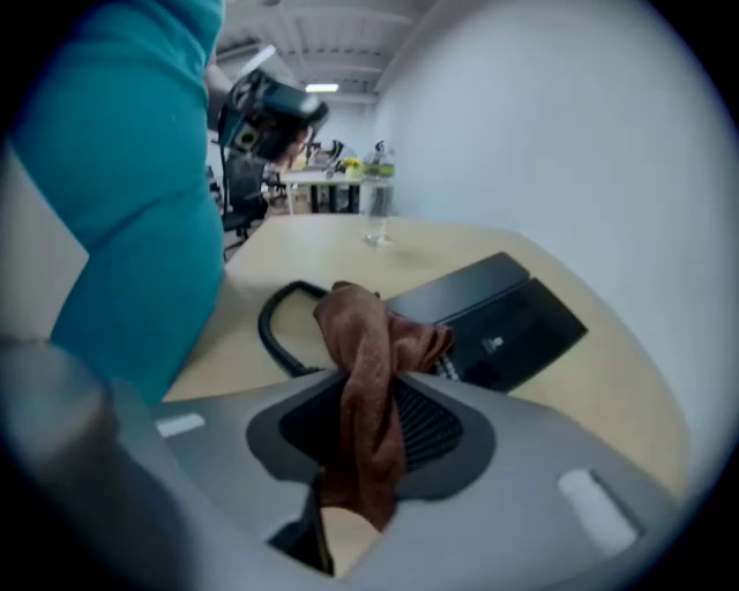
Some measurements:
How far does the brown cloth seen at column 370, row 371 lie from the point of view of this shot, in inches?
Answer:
3.5 in
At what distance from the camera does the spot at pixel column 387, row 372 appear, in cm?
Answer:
9.1 cm
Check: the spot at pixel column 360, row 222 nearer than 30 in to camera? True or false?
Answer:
true
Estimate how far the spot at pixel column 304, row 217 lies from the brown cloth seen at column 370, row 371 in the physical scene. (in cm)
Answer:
51.3 cm
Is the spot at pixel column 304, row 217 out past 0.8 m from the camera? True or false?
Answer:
false
